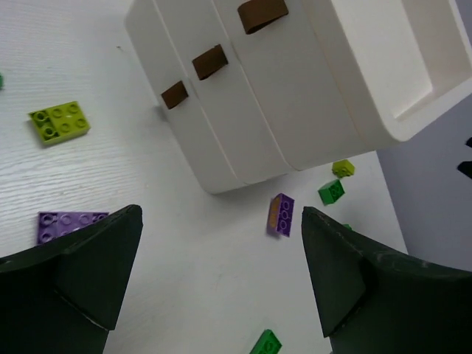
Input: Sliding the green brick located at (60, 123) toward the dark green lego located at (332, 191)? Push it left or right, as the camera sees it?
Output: right
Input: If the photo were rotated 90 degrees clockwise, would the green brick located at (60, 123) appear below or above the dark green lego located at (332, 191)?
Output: above
